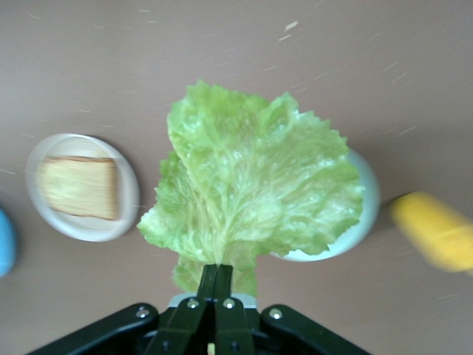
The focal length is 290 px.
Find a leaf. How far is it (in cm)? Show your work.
Location: (251, 177)
Opposite edges: (159, 180), (361, 210)
Size in the image = sqrt((361 - 159)^2 + (210 - 180)^2) = 204 px
Physical size: about 12.4 cm
Distance = focal length * physical size / size in the image = 290 * 12.4 / 204 = 17.6 cm
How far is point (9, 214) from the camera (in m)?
0.577
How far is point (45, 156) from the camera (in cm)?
50.2
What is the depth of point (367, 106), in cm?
41.7
